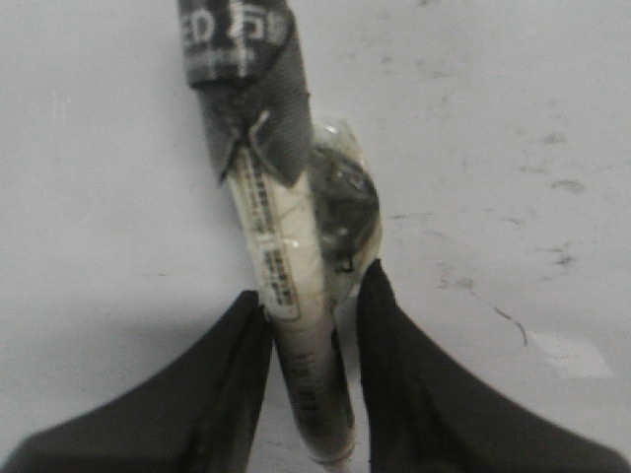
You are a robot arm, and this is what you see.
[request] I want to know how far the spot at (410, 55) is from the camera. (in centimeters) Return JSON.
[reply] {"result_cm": 10.4}
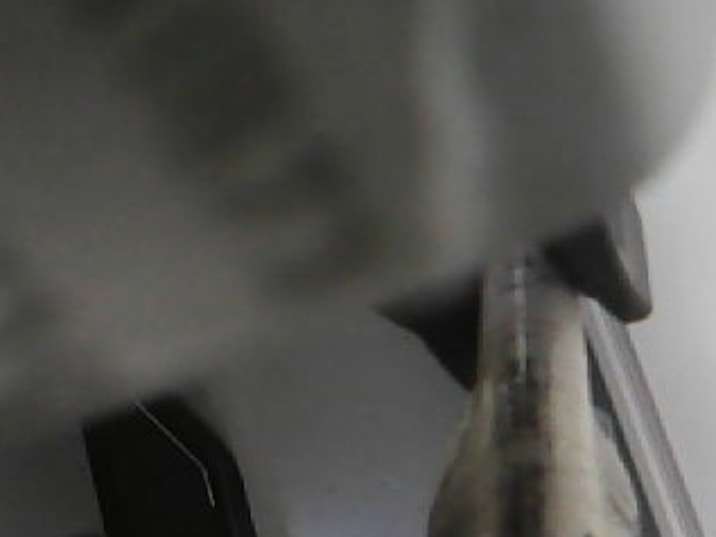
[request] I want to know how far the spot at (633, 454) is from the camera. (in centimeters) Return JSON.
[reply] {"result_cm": 38.9}
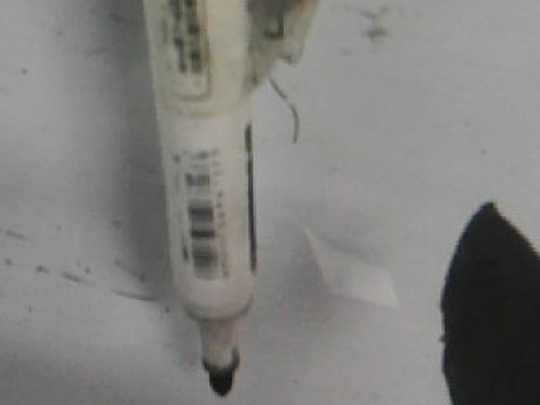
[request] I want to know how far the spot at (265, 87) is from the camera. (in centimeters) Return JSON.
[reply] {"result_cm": 14.2}
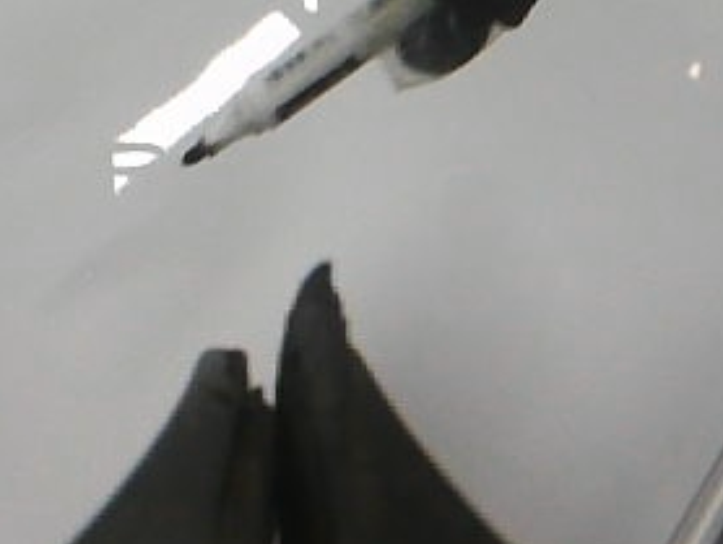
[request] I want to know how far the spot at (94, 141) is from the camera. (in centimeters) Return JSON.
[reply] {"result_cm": 45.1}
